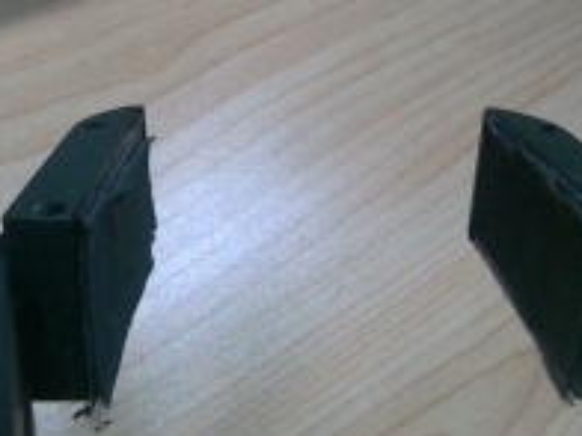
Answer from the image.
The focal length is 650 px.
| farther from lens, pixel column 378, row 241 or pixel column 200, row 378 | pixel column 378, row 241 |
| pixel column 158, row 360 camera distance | 148 millimeters |
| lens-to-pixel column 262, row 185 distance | 175 millimeters |
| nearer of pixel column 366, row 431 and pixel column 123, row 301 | pixel column 123, row 301 |
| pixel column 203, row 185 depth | 170 millimeters |
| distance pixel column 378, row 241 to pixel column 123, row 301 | 98 millimeters |
